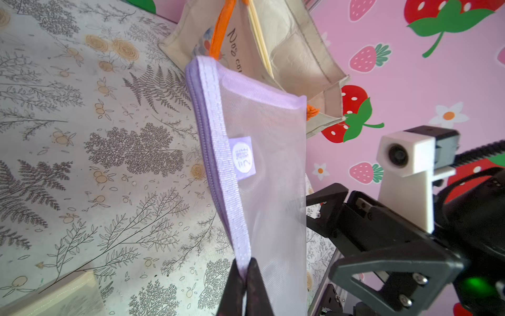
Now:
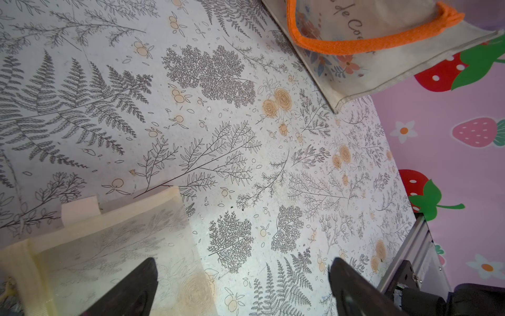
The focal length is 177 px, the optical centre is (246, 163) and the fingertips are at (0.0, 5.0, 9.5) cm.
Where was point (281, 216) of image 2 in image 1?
[208, 271]
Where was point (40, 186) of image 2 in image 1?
out of view
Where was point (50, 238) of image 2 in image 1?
out of view
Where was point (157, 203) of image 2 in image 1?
[67, 295]
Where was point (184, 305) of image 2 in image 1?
out of view
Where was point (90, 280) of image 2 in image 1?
out of view
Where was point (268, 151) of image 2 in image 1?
[196, 211]
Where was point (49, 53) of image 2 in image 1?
out of view
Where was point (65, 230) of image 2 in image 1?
out of view
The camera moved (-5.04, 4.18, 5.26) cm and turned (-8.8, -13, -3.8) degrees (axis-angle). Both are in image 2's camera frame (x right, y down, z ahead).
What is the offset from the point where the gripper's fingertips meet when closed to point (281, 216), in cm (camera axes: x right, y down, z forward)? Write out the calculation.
Match in image 1: (208, 271)
Lens distortion: small
Without the rotation = (208, 271) rotated by (8.8, 13, 3.8) degrees = (245, 233)
Disparity in x = 245 - 281 = -36 px
Pixels from centre = 245 - 246 = -1 px
Depth = (focal length * move right - pixels from centre * move ahead) / disparity = (177 * (-5.04) - (-1) * 5.26) / (-36) = (-892.08 - (-5.26)) / (-36) = -886.82 / (-36) = 24.6 cm
Right of the camera: about 4.8 cm
Down from the camera: about 6.8 cm
Offset = (right, down, depth) - fingertips = (4.8, 6.8, 24.6) - (0.0, 5.0, 9.5) = (4.8, 1.8, 15.1) cm
Would closing now pinch that exact spot? no
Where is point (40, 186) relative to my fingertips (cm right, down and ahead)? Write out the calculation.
Match in image 1: out of view, so can't triangulate
Depth by eye: about 13.7 cm
Right of the camera: about -16.0 cm
Down from the camera: about 1.6 cm
Offset = (right, down, depth) - fingertips = (-16.0, 1.6, 13.7) - (0.0, 5.0, 9.5) = (-16.0, -3.4, 4.2) cm
Would closing now pinch that exact spot? no
